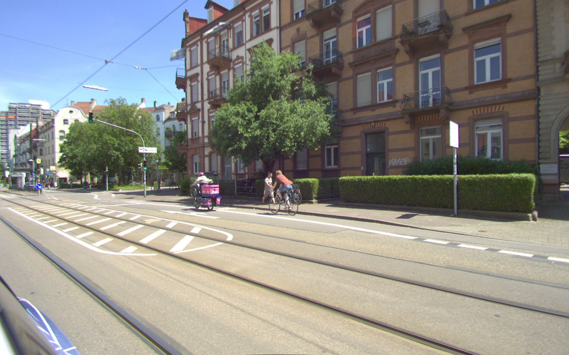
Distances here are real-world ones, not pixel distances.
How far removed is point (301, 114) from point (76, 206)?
13.5 meters

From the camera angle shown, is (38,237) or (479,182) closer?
(38,237)

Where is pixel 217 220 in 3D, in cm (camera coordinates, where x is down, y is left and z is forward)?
(142, 207, 982)

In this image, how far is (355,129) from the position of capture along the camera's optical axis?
1856 centimetres

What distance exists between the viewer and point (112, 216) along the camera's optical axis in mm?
11788

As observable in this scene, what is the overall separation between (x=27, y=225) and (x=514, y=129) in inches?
772

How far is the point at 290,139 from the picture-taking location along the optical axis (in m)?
15.0

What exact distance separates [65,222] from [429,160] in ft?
50.9

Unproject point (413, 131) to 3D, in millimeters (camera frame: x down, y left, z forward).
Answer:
(-2408, -7325, 16219)

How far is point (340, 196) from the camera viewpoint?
1620 centimetres

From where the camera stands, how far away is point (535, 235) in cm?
671

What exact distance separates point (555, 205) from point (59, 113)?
93.4 metres

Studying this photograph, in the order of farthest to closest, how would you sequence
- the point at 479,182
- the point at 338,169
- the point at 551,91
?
the point at 338,169 → the point at 551,91 → the point at 479,182

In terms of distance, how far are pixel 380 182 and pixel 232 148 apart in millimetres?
8367

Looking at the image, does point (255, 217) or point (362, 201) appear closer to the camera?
point (255, 217)

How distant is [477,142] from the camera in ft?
47.6

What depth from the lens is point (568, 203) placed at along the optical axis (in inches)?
425

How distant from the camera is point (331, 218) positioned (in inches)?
381

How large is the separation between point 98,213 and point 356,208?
11298mm

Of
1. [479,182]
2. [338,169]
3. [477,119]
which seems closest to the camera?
[479,182]

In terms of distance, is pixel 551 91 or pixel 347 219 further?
pixel 551 91

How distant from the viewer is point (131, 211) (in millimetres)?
13271

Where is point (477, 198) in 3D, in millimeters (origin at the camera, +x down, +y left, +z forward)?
(696, -6338, 9501)
